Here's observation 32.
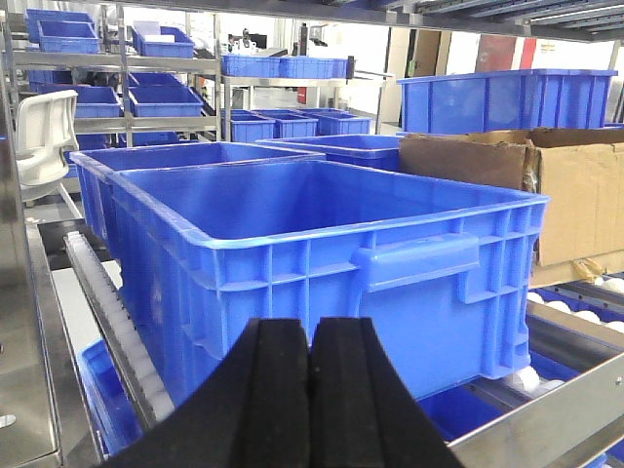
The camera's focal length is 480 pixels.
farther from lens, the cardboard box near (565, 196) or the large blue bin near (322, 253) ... cardboard box
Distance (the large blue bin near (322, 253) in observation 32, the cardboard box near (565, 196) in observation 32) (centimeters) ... 43.1
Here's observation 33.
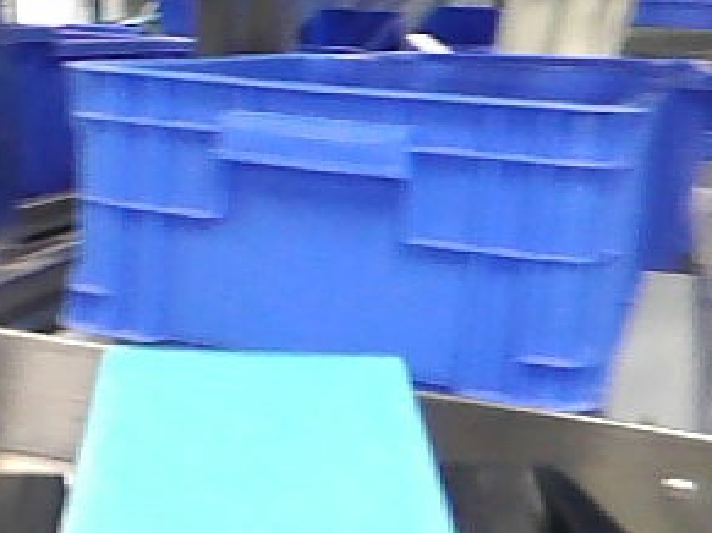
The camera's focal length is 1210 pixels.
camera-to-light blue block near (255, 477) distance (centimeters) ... 9.9
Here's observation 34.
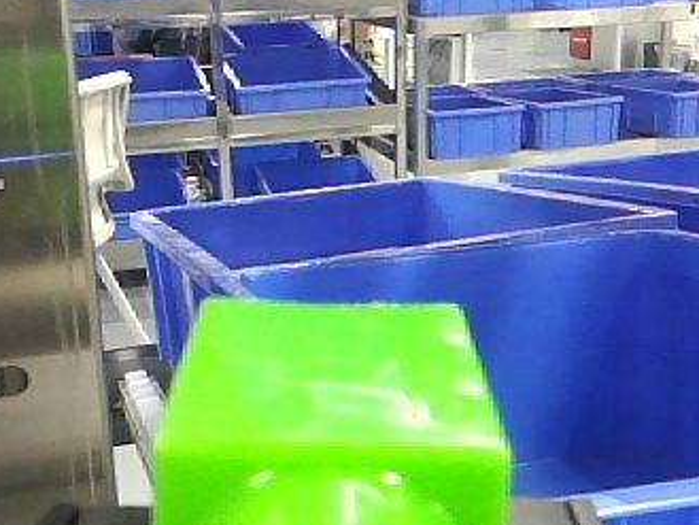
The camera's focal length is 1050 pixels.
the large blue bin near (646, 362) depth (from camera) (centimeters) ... 74.3
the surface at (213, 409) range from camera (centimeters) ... 8.9
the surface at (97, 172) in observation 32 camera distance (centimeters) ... 59.6
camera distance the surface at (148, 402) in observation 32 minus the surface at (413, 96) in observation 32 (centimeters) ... -87.6
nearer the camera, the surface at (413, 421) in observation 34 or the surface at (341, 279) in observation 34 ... surface at (413, 421) in observation 34
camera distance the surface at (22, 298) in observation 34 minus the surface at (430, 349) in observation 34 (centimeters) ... 14.2
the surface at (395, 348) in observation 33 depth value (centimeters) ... 65.6
